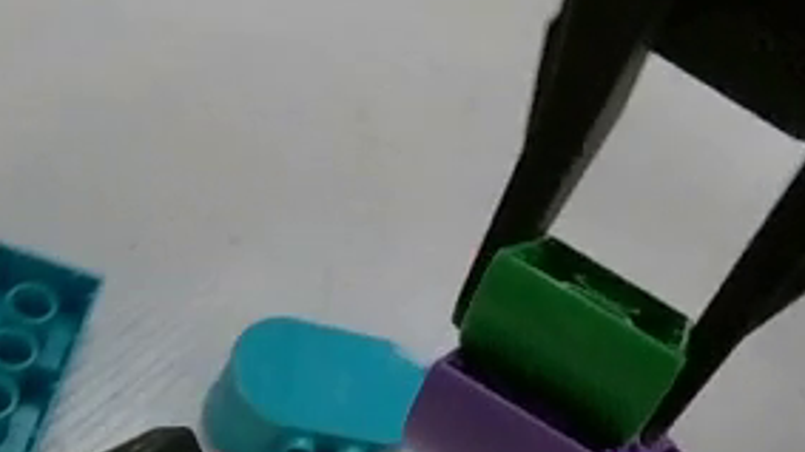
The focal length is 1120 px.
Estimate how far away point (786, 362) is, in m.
0.501
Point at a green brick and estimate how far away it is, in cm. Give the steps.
Pixel: (590, 348)
Opposite edges: (482, 283), (660, 394)
Size in the image = sqrt((660 - 482)^2 + (394 - 283)^2) = 210 px
Physical size: about 3.2 cm
Depth = focal length * physical size / size in the image = 1120 * 3.2 / 210 = 17.1 cm
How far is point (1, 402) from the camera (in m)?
0.297
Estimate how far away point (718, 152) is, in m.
0.566
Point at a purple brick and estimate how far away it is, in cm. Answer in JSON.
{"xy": [467, 427], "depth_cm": 17.5}
